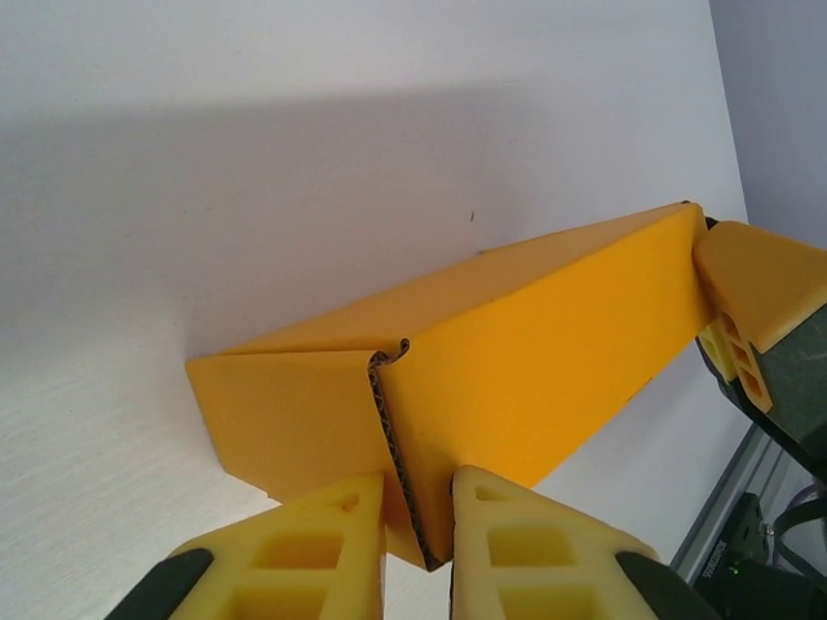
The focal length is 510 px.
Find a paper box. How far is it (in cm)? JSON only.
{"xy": [492, 362], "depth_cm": 10.1}
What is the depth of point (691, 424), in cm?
40.9
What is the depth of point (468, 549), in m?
0.065
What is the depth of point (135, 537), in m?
0.148
